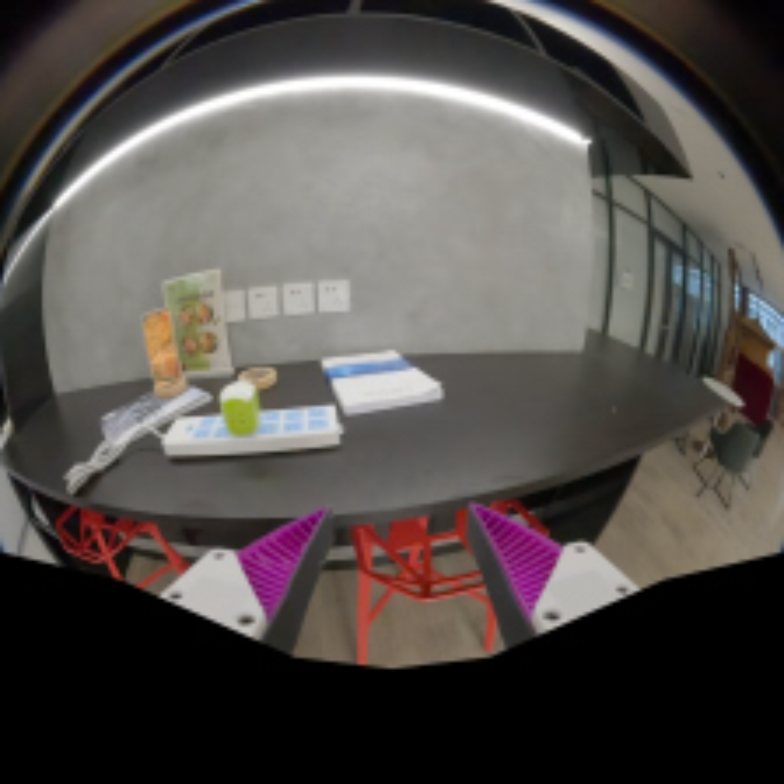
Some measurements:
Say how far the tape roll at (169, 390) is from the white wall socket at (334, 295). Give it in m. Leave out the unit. 0.524
